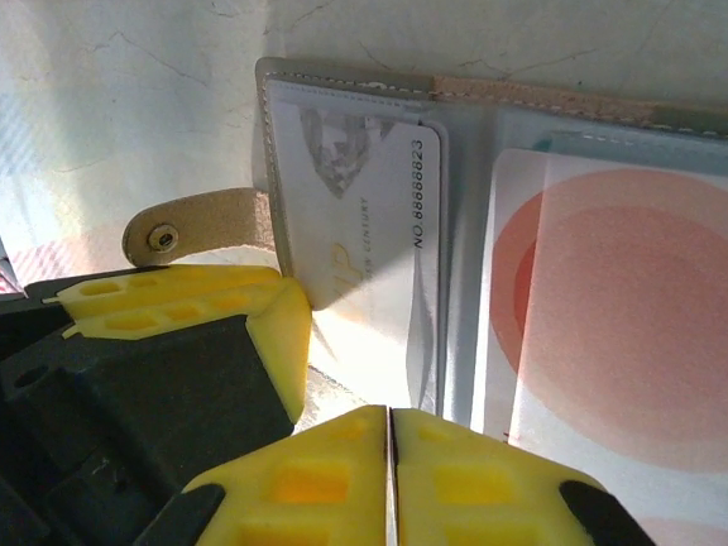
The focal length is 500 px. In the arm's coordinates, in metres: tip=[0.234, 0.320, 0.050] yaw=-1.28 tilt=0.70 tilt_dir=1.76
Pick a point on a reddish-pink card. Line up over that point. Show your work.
Reddish-pink card: at (654, 320)
Where the gripper would land: (491, 342)
Error right in the picture ≈ 0.033 m
Error up in the picture ≈ 0.019 m
Picture right, in the arm's axes = (cos(yaw), sin(yaw)) = (cos(-1.28), sin(-1.28)) = (0.287, -0.958)
Picture up, in the arm's axes = (-sin(yaw), cos(yaw)) = (0.958, 0.287)
Move = error right * picture right + error up * picture up = 0.033 * (0.287, -0.958) + 0.019 * (0.958, 0.287) = (0.028, -0.026) m
Goal = tip + move = (0.234, 0.320) + (0.028, -0.026) = (0.262, 0.294) m
Distance to move = sqrt(0.028^2 + (-0.026)^2) = 0.038 m
Lined up already (within 0.02 m)? 0.038 >= 0.02, so no
